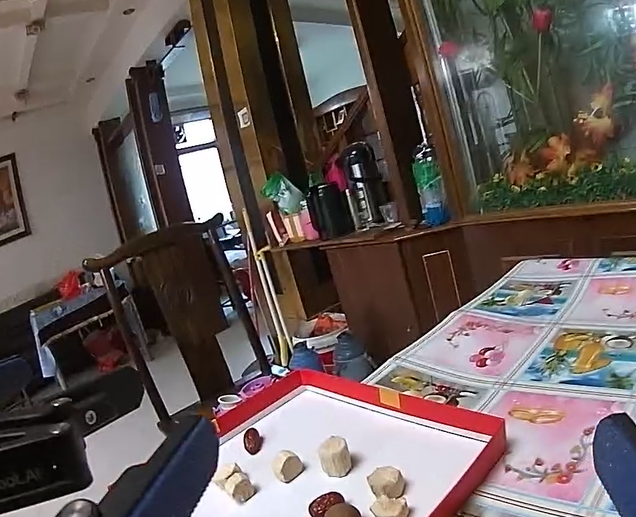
The camera depth at point (435, 78) is 1.52 meters.
The camera sees point (583, 255) at a depth of 1.24 meters.
Point (409, 229) is at a depth of 1.68 meters.
